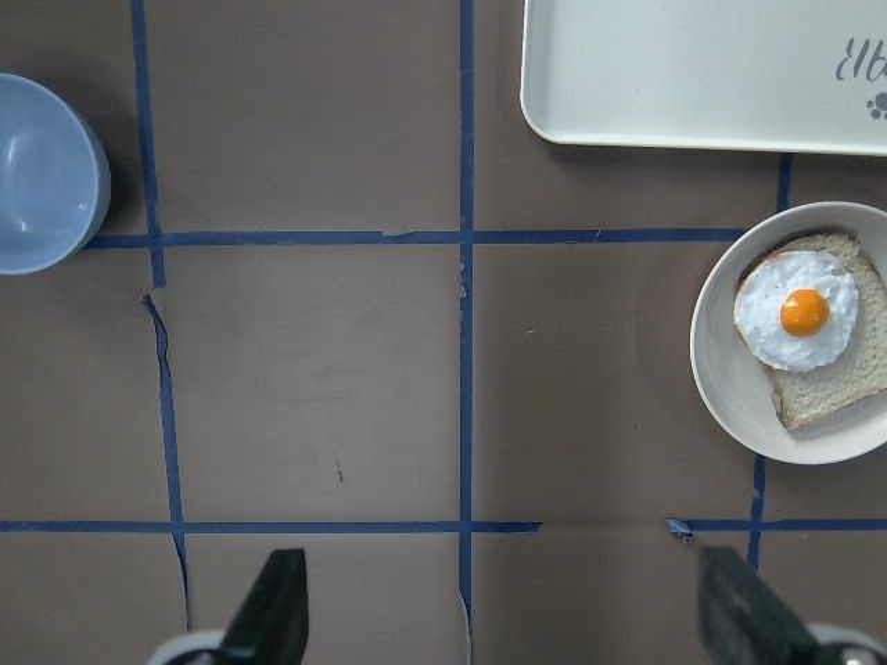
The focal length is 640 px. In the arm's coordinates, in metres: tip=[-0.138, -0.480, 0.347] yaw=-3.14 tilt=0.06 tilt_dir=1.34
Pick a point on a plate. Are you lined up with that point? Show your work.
Plate: pixel (731, 380)
Where the gripper would land: (469, 336)
Gap right in the image ≈ 0.206 m
Gap up in the image ≈ -0.035 m
Image right, in the arm's axes = (cos(yaw), sin(yaw)) = (cos(-3.14), sin(-3.14)) = (-1.000, -0.002)
Image up, in the arm's axes = (-sin(yaw), cos(yaw)) = (0.002, -1.000)
Move = gap right · image right + gap up · image up = 0.206 · (-1.000, -0.002) + (-0.035) · (0.002, -1.000) = (-0.206, 0.035) m
New position = tip + move = (-0.138, -0.480) + (-0.206, 0.035) = (-0.344, -0.445) m
Distance to move = √((-0.206)² + 0.035²) = 0.209 m
Lined up (within 0.02 m)? 0.209 ≥ 0.02, so no
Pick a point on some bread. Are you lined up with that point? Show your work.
Bread: pixel (805, 395)
Where the gripper would land: (469, 336)
Gap right in the image ≈ 0.260 m
Gap up in the image ≈ -0.045 m
Image right, in the arm's axes = (cos(yaw), sin(yaw)) = (cos(-3.14), sin(-3.14)) = (-1.000, -0.002)
Image up, in the arm's axes = (-sin(yaw), cos(yaw)) = (0.002, -1.000)
Move = gap right · image right + gap up · image up = 0.260 · (-1.000, -0.002) + (-0.045) · (0.002, -1.000) = (-0.260, 0.044) m
New position = tip + move = (-0.138, -0.480) + (-0.260, 0.044) = (-0.398, -0.436) m
Distance to move = √((-0.260)² + 0.044²) = 0.264 m
Lined up (within 0.02 m)? 0.264 ≥ 0.02, so no
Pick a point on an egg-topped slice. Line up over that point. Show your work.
Egg-topped slice: pixel (796, 308)
Where the gripper would land: (469, 336)
Gap right in the image ≈ 0.239 m
Gap up in the image ≈ 0.025 m
Image right, in the arm's axes = (cos(yaw), sin(yaw)) = (cos(-3.14), sin(-3.14)) = (-1.000, -0.002)
Image up, in the arm's axes = (-sin(yaw), cos(yaw)) = (0.002, -1.000)
Move = gap right · image right + gap up · image up = 0.239 · (-1.000, -0.002) + 0.025 · (0.002, -1.000) = (-0.239, -0.025) m
New position = tip + move = (-0.138, -0.480) + (-0.239, -0.025) = (-0.377, -0.505) m
Distance to move = √((-0.239)² + (-0.025)²) = 0.240 m
Lined up before moving (within 0.02 m)? 0.240 ≥ 0.02, so no
